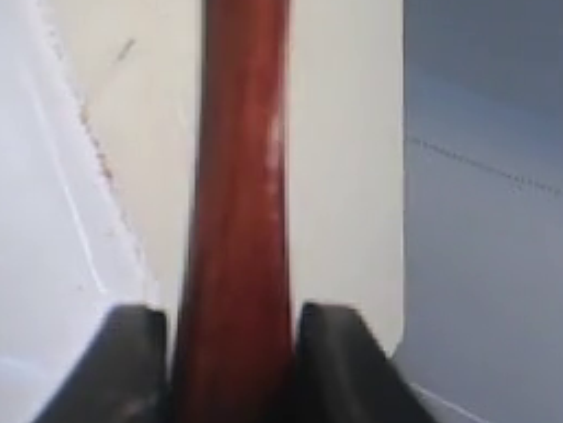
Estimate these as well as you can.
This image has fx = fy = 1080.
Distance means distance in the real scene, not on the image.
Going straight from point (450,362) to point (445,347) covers 2.4 cm.
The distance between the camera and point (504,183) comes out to 93.5 cm.
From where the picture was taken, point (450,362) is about 111.7 cm away.
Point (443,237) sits 100.7 cm from the camera.
